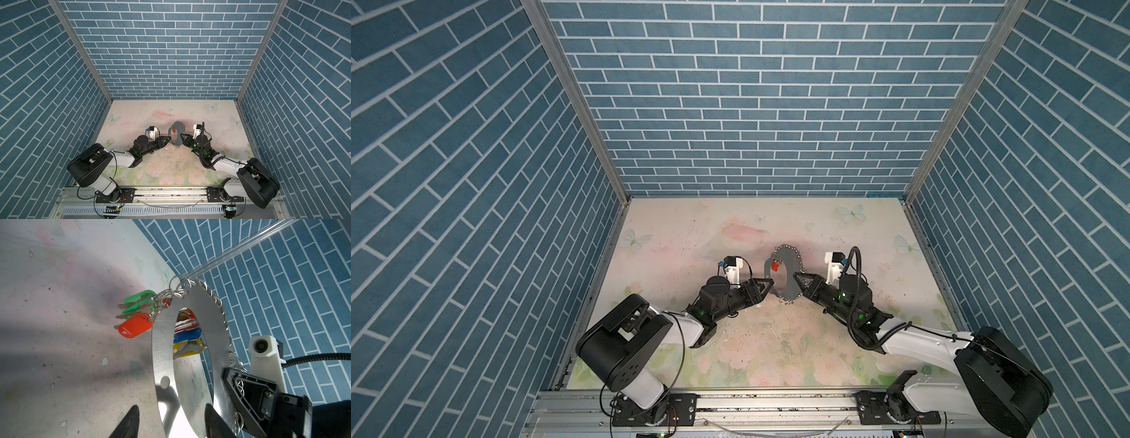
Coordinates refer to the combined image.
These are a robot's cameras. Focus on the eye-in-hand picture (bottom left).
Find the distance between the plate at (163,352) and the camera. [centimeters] 9.3 cm
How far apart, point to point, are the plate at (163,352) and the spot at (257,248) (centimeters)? 79.7 cm
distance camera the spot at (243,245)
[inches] 24.2 in
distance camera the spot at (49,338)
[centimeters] 12.7 cm
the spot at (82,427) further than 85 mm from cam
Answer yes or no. yes
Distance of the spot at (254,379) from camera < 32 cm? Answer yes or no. yes
